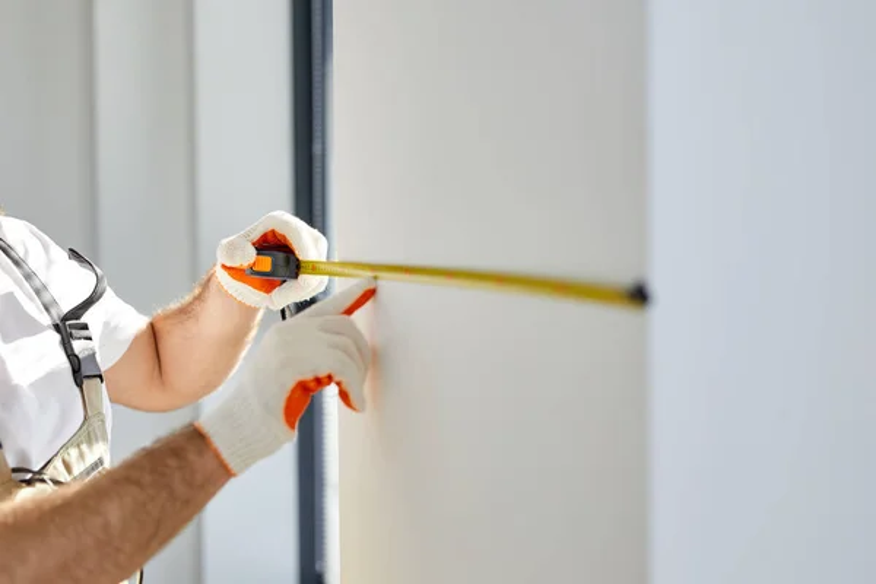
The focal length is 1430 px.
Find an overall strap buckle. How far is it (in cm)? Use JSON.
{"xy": [79, 356], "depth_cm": 186.8}
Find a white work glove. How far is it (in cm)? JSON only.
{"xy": [291, 378], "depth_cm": 146.9}
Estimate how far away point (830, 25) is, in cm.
111.9
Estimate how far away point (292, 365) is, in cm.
146.4
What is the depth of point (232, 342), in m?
2.088
